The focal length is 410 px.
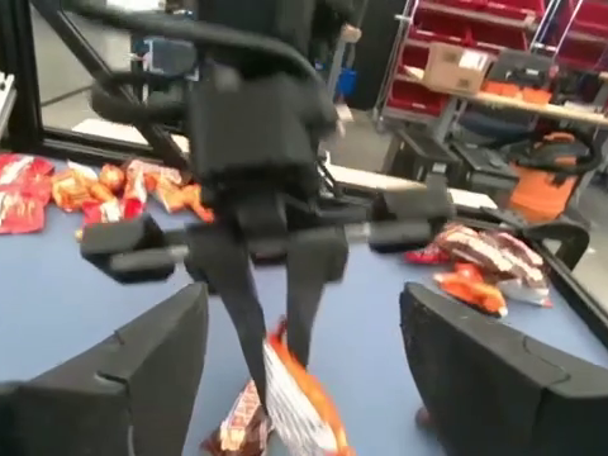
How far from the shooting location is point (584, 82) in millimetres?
3540

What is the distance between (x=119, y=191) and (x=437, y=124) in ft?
9.57

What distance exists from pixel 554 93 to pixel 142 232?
3561mm

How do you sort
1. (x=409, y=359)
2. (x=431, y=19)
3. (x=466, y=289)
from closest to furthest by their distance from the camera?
(x=409, y=359) < (x=466, y=289) < (x=431, y=19)

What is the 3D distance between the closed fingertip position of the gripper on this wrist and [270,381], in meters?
0.09

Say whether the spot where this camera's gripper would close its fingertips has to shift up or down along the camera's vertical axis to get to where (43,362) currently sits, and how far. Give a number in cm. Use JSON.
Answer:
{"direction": "down", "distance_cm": 7.7}

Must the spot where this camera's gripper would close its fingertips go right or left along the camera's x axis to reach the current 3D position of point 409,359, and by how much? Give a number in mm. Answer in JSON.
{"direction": "right", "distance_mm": 24}

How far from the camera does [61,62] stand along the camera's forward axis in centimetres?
362.9

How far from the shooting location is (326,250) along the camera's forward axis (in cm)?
19.2

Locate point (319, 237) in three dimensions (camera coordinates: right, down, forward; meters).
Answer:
(0.007, 0.005, 0.195)

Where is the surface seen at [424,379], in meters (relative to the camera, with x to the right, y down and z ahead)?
(0.026, 0.033, 0.093)

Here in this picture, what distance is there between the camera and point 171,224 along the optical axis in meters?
0.46

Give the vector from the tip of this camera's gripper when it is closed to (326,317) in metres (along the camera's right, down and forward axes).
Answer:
(0.019, 0.064, 0.277)

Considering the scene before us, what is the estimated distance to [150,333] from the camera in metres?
0.07

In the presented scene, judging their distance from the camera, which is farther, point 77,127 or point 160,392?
point 77,127

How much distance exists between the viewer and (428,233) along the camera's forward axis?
20.9cm

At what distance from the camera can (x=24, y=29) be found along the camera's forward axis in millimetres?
469

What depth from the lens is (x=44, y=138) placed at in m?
0.56

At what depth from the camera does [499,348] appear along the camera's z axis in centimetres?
7.4

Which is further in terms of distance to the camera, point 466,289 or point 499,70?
point 499,70

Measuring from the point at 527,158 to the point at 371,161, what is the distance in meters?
1.04

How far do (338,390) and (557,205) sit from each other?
10.008 ft

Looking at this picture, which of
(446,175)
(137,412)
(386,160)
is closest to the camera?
(137,412)

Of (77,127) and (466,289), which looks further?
(77,127)

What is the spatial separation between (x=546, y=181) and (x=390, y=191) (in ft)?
9.85

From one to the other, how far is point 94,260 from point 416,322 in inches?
6.29

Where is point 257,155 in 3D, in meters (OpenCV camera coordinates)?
(-0.018, -0.028, 0.156)
